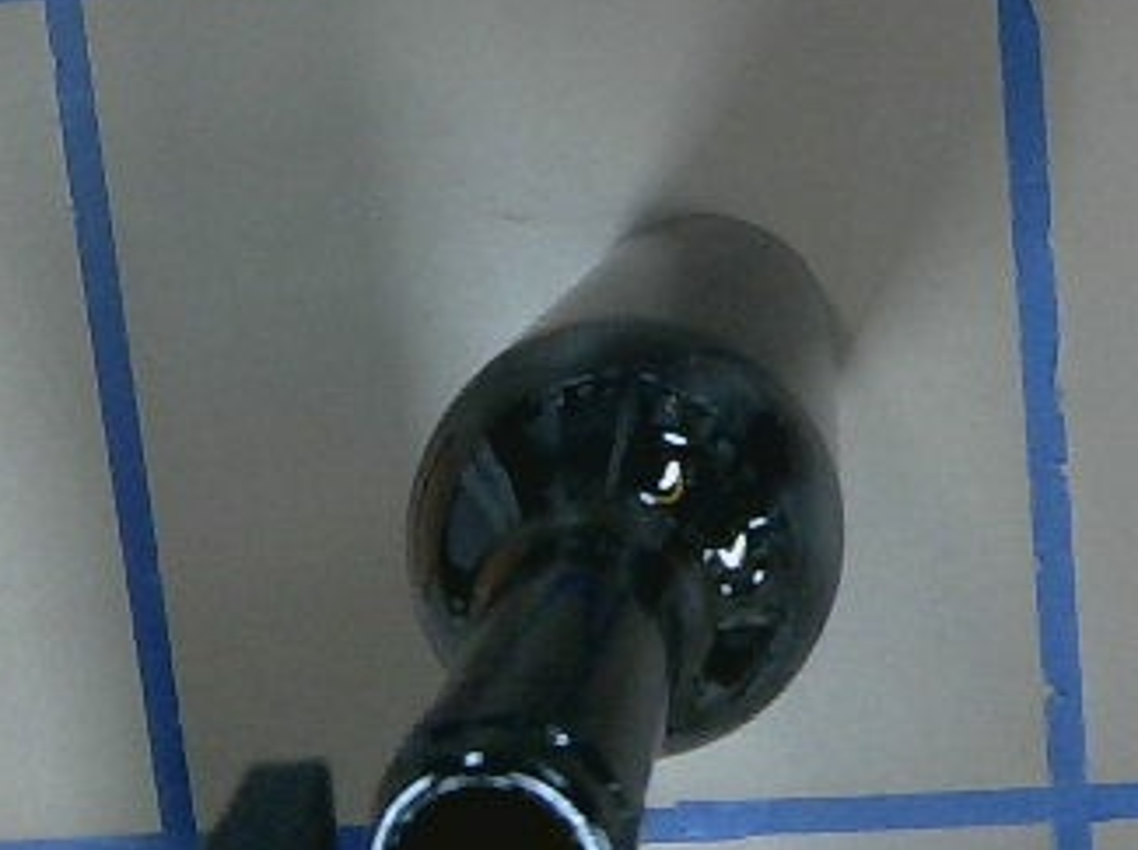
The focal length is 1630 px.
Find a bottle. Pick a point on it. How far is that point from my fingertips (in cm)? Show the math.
Where the fingertips would meet: pixel (816, 778), depth ~ 16.0 cm
Bottle: pixel (625, 505), depth ~ 24.4 cm
Ahead = object depth - fingertip depth = 24.4 - 16.0 = 8.4 cm
Right of the fingertips ~ -2.3 cm
Down from the fingertips ~ -1.1 cm
Straight-line distance = sqrt(ahead**2 + right**2 + down**2) = sqrt(8.4**2 + (-2.3)**2 + (-1.1)**2) = 8.8 cm
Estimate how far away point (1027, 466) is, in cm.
41.5
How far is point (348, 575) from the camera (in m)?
0.437
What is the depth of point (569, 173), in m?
0.416
